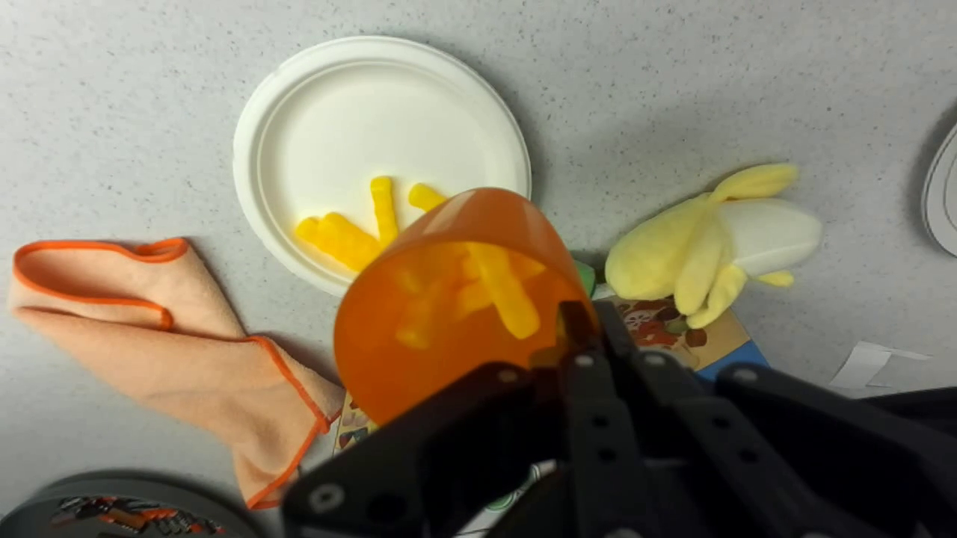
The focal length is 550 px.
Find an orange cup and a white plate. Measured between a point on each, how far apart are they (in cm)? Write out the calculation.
Orange cup: at (420, 326), depth: about 19.5 cm
White plate: at (374, 107), depth: about 31.5 cm
Offset across the image: about 12.1 cm
Depth offset = 31.5 - 19.5 = 12.0 cm
Total distance = sqrt(offset across the image^2 + depth offset^2) = sqrt(12.1^2 + 12.0^2) = 17.0 cm
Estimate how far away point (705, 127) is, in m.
0.334
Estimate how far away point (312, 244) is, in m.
0.356
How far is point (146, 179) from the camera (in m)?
0.342
